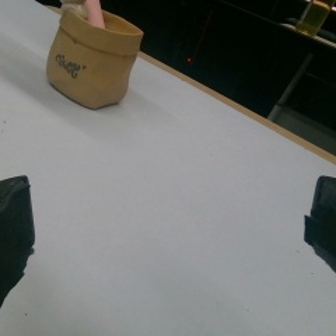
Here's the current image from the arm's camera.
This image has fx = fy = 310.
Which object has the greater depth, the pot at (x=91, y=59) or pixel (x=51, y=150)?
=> The pot at (x=91, y=59)
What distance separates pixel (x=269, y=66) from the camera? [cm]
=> About 157.9 cm
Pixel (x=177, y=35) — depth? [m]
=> About 1.711 m
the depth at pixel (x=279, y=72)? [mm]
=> About 1569 mm
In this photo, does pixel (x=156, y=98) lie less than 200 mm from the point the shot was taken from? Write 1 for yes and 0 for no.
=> 0
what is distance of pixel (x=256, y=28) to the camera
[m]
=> About 1.079 m
